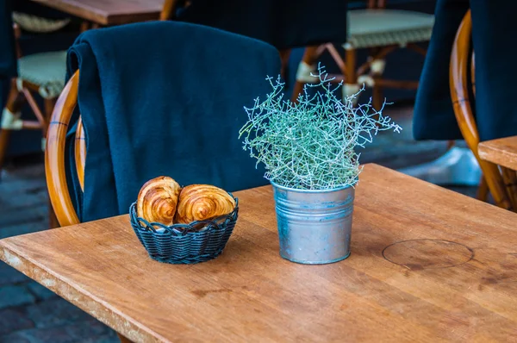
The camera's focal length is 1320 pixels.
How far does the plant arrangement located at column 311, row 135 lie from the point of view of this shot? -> Somewhere near 78.8 in.
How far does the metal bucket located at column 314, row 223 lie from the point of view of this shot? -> Somewhere near 79.4 in.
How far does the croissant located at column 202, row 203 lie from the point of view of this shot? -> Somewhere near 80.2 in.
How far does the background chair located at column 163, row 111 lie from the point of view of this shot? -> Somewhere near 107.3 in.
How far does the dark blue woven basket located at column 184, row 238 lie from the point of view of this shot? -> Somewhere near 79.2 in.
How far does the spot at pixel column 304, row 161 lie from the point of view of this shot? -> Somewhere near 78.7 in.
